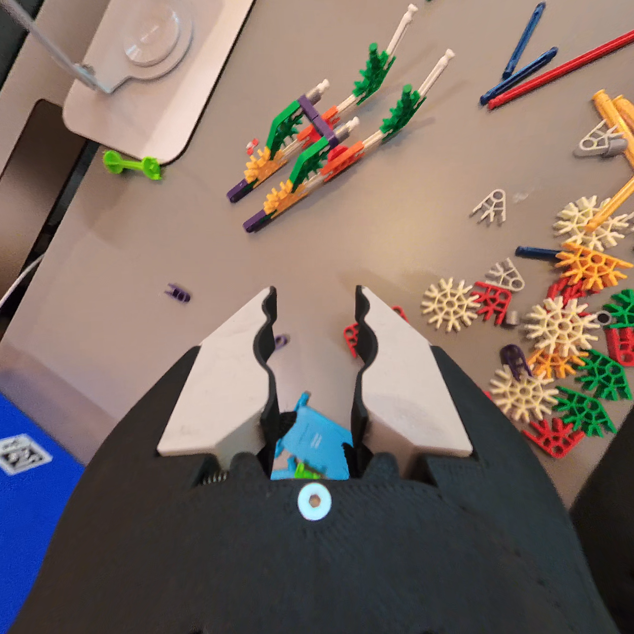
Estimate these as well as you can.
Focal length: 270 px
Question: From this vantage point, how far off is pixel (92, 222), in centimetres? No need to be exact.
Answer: Pixel (92, 222) sits about 27 centimetres away.

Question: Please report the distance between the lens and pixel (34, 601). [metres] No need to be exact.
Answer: 0.04 metres or so.

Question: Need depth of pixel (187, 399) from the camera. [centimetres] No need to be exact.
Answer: Roughly 7 centimetres from the viewpoint.

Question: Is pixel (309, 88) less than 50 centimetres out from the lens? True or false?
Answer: True

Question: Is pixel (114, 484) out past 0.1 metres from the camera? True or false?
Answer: False

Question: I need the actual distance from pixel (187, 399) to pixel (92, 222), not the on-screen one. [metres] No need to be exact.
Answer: Around 0.30 metres, point to point.

